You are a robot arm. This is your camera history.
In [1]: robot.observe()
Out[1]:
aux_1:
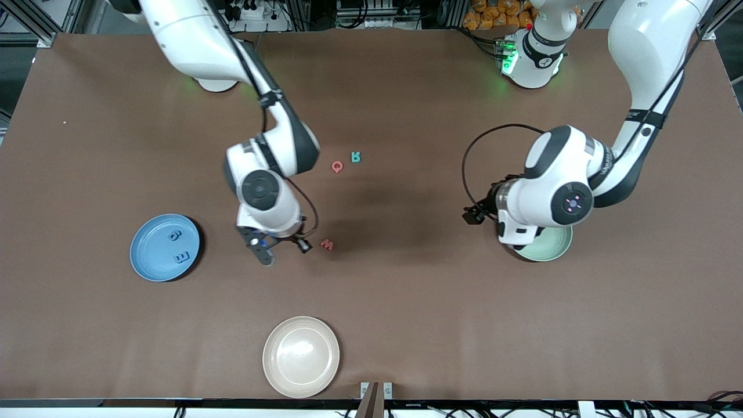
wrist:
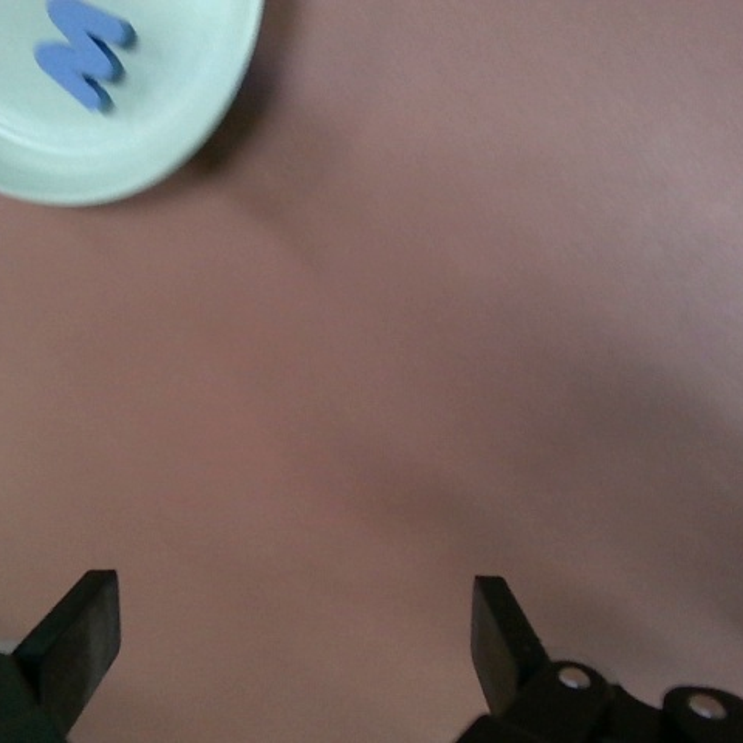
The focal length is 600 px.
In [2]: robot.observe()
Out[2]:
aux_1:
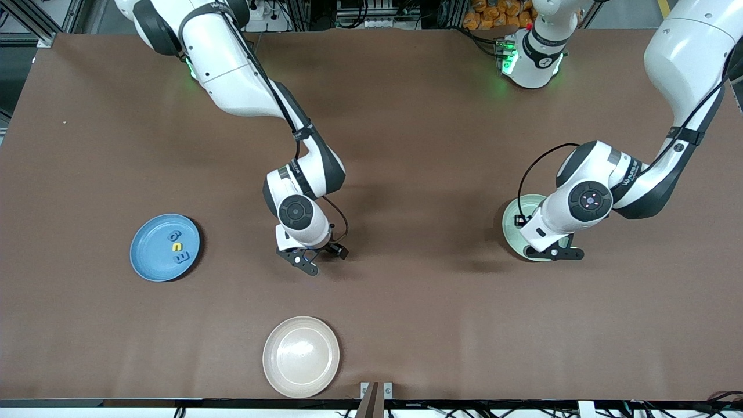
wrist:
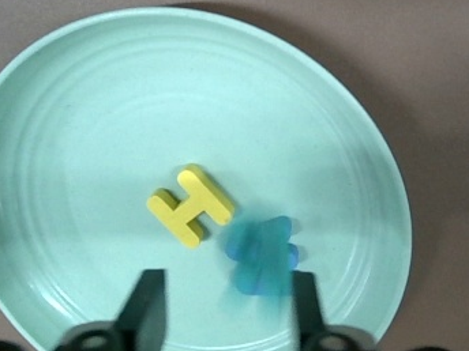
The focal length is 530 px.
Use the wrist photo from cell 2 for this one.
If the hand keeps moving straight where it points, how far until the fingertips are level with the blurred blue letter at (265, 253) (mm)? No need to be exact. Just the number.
78
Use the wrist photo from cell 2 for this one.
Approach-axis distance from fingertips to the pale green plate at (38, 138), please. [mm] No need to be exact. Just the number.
84
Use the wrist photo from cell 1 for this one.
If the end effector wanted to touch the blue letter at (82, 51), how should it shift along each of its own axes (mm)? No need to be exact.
left: 93 / up: 189 / forward: 97
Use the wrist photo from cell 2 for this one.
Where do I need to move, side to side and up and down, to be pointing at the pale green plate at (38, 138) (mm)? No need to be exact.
left: 93 / up: 45
